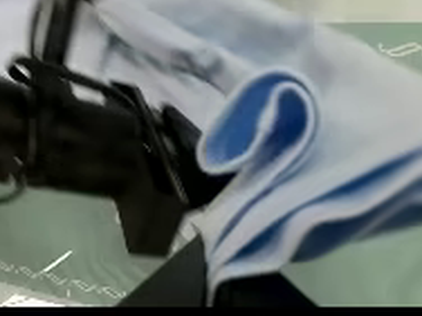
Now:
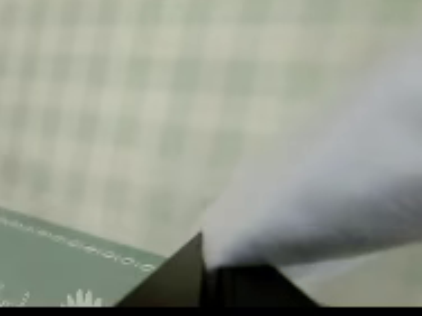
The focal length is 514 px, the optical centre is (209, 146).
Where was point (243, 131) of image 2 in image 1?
out of view
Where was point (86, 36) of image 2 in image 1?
out of view
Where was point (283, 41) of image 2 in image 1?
out of view
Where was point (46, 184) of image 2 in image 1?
out of view
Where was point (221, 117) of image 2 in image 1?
out of view
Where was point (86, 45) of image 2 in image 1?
out of view
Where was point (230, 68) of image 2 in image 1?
out of view
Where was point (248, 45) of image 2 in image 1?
out of view
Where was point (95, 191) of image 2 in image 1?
out of view
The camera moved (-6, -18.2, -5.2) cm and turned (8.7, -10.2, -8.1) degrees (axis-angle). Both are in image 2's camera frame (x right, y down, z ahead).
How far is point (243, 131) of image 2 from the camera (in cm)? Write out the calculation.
Same point in image 1: out of view, so can't triangulate
Estimated depth ≈ 56.4 cm
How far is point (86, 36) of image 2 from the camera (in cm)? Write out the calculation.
Same point in image 1: out of view, so can't triangulate
Estimated depth ≈ 71.9 cm
